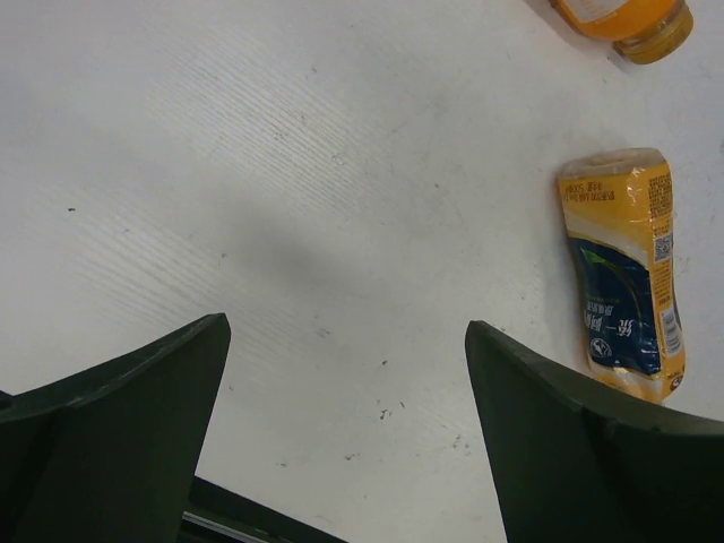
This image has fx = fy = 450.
Please determine how far apart point (x=677, y=240) and point (x=582, y=149) are. Use centimetres.
12.3 cm

I'd like the distance from the camera to point (x=322, y=221). Use centimetres.
29.7 cm

How do point (x=152, y=45) and point (x=442, y=160) compare, which is closer to the camera?
Point (x=152, y=45)

distance from camera to point (x=621, y=91), in centimetres?
32.4 cm

